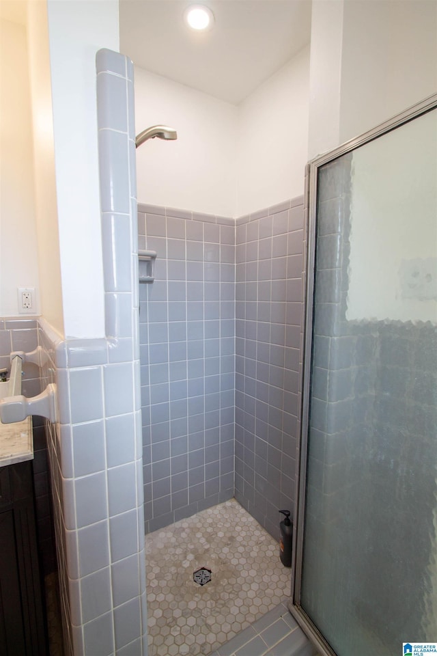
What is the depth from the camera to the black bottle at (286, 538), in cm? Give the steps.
Edge pixels: (285, 510), (286, 567)
Physical size parallel to the image plane ≈ 28.9 cm
Size in pixels = √((286 - 285)² + (567 - 510)²) = 57 px
Focal length ≈ 280 px
Depth = focal length × physical size / size in pixels = 280 × 28.9 / 57 = 142.0 cm
